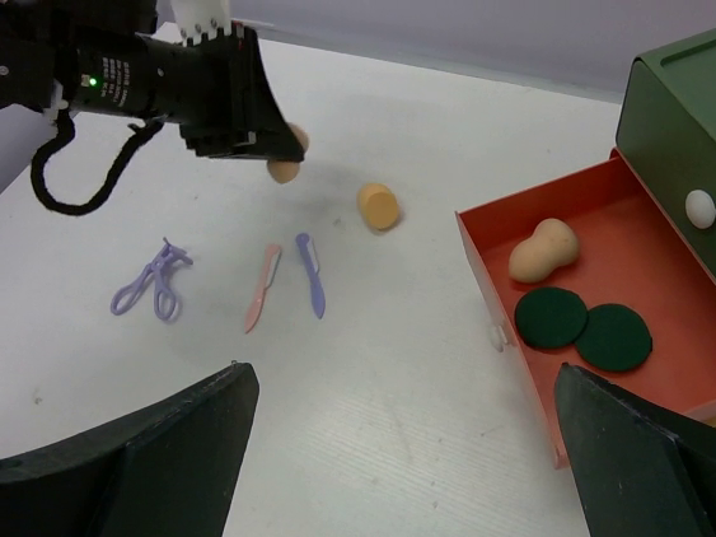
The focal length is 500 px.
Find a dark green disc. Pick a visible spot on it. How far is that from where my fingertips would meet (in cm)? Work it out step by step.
Where the fingertips would meet: pixel (402, 373), depth ≈ 14.9 cm
Dark green disc: pixel (550, 314), depth ≈ 37.1 cm
Ahead = object depth − fingertip depth = 37.1 − 14.9 = 22.2 cm
Right of the fingertips ≈ 10.9 cm
Down from the fingertips ≈ -1.2 cm
Straight-line distance = √(ahead² + right² + down²) = √(22.2² + 10.9² + (-1.2)²) = 24.8 cm
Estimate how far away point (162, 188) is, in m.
0.61
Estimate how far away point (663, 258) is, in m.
0.38
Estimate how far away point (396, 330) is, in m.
0.47
